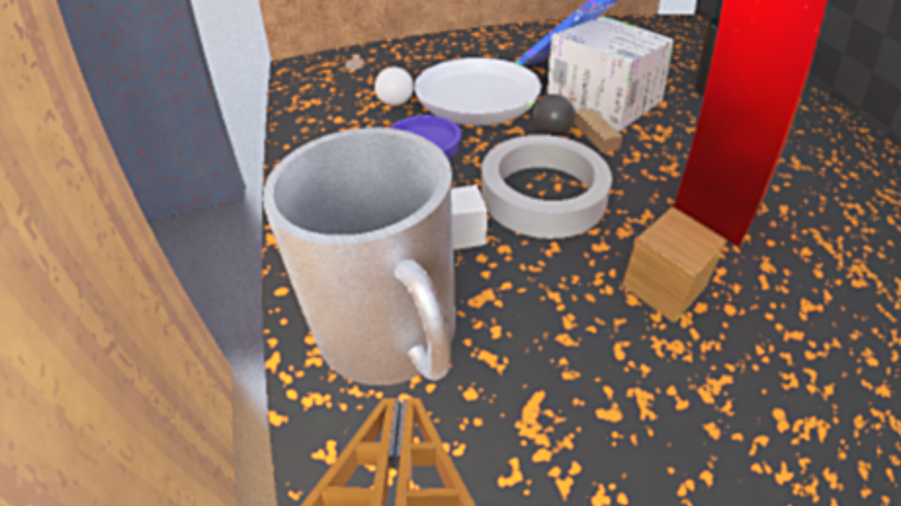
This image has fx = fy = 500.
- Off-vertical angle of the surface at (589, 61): 1 degree
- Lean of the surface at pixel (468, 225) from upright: 0 degrees
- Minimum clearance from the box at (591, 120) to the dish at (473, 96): 4.2 cm
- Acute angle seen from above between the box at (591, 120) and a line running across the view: 73 degrees
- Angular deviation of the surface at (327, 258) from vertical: 0 degrees
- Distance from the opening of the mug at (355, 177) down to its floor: 10.9 cm
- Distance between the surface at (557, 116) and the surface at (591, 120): 4.1 cm
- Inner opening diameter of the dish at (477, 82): 12.8 cm
